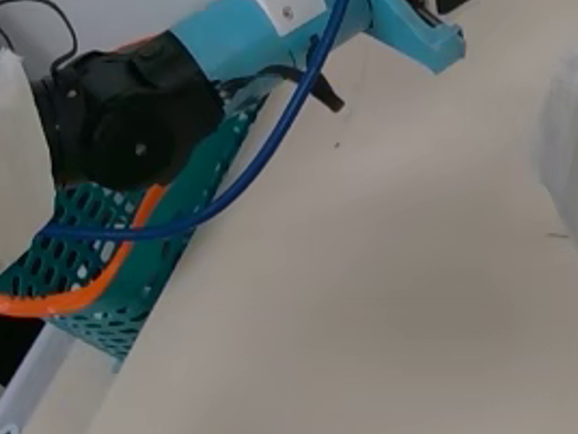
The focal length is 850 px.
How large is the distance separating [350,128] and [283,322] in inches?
7.82

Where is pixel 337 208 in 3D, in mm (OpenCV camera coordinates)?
(42, -8, 722)

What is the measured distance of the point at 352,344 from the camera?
62.3 centimetres

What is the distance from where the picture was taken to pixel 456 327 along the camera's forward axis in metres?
0.578

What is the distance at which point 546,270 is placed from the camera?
559mm

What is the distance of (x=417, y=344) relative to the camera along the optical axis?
588 millimetres

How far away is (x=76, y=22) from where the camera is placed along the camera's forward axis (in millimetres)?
1317

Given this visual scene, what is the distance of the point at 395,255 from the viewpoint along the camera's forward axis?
0.650 metres

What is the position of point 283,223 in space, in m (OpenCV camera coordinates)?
(-0.003, 0.004, 0.751)

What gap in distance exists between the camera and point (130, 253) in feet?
2.552

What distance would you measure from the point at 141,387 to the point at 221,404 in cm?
9.6

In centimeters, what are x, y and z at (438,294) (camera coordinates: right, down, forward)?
(10.6, 5.4, 60.3)

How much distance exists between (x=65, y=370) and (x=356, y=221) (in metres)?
0.464

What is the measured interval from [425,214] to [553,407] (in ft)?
0.644

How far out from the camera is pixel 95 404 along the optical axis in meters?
0.928

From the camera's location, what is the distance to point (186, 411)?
0.685 m
